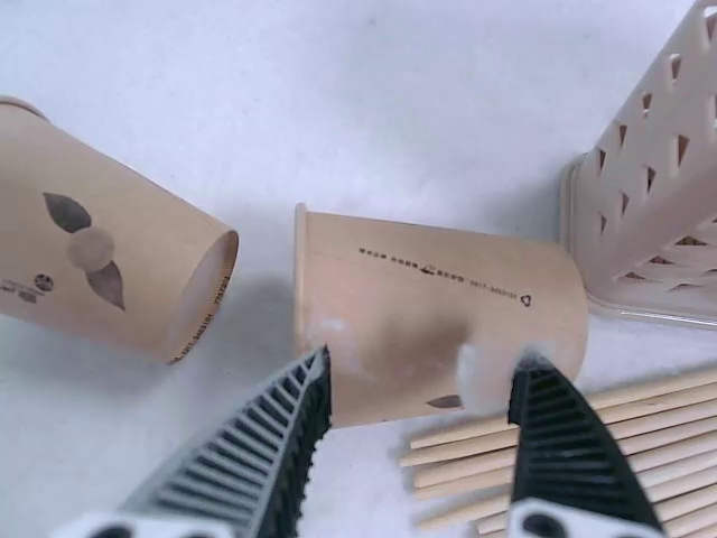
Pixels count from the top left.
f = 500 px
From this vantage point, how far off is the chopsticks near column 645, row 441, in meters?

about 0.183 m

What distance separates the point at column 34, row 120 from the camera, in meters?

about 0.163 m

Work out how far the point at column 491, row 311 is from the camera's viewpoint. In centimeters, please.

about 13.9 cm

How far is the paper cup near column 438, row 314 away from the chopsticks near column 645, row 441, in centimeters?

about 10.7 cm

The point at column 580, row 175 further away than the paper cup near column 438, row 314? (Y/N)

Y

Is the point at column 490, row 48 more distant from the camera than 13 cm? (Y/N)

Y

